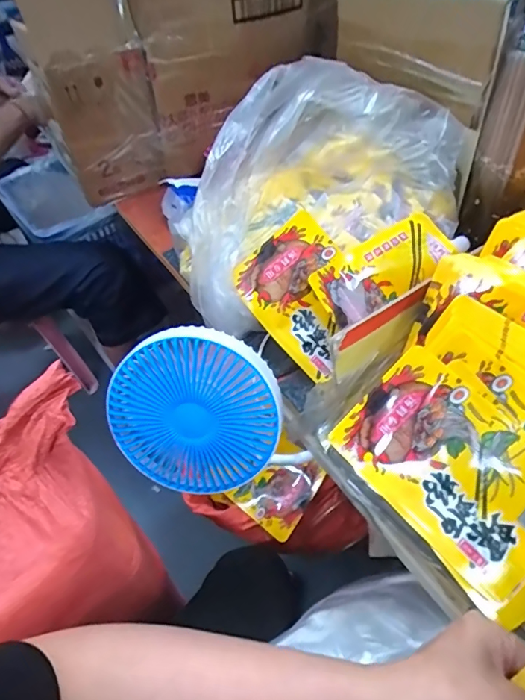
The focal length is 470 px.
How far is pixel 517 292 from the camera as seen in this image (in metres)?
0.40

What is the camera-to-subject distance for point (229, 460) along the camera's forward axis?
17.91 inches

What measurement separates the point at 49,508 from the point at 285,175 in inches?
17.69

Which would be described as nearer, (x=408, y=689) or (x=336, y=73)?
(x=408, y=689)

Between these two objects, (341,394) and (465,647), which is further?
(341,394)

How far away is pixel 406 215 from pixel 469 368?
0.24m

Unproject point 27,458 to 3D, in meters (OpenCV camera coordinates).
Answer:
(-0.195, 0.090, 0.387)

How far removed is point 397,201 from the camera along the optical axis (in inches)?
21.99

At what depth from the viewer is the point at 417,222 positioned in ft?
1.76

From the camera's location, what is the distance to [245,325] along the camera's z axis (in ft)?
1.78

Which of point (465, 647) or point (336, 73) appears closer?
point (465, 647)

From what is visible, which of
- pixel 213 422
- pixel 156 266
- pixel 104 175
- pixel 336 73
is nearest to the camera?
pixel 213 422

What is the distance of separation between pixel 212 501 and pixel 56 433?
374 millimetres

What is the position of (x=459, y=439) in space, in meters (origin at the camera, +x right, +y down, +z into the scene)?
(0.164, 0.075, 0.390)

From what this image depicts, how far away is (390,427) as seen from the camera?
0.41 meters

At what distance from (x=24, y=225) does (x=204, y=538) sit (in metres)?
0.89

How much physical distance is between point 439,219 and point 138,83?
0.52 metres

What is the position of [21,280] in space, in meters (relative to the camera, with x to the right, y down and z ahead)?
(-0.506, -0.146, 0.982)

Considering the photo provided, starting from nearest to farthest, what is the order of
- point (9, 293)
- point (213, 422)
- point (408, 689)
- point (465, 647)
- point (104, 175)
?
1. point (408, 689)
2. point (465, 647)
3. point (213, 422)
4. point (104, 175)
5. point (9, 293)

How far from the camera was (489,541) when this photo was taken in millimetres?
358

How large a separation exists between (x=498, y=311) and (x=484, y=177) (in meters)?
0.20

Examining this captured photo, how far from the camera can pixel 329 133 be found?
54.7cm

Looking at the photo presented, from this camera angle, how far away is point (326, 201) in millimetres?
561
